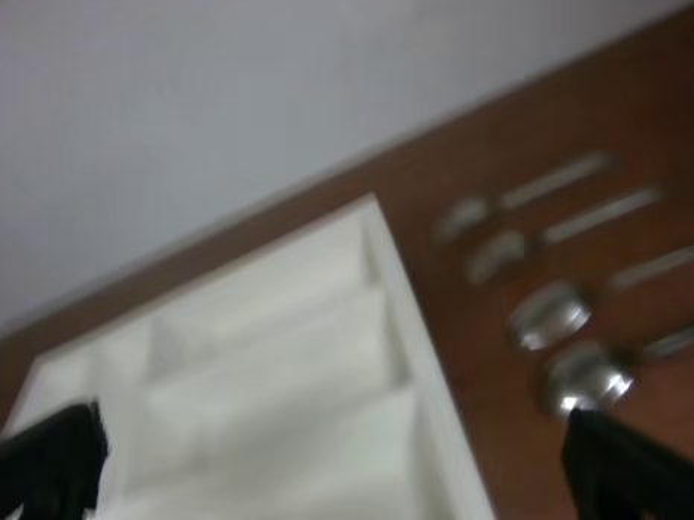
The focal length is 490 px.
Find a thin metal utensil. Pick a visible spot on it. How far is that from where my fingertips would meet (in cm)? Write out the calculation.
Where the fingertips would meet: at (328, 427), depth ~ 9.5 cm
Thin metal utensil: at (474, 209), depth ~ 47.6 cm
Forward = object depth - fingertip depth = 47.6 - 9.5 = 38.1 cm
Right of the fingertips ~ 14.3 cm
Down from the fingertips ~ -7.5 cm
Straight-line distance = sqrt(forward**2 + right**2 + down**2) = sqrt(38.1**2 + 14.3**2 + (-7.5)**2) = 41.4 cm
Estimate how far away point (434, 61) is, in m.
0.60
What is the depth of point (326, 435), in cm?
32.8
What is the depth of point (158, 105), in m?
0.60
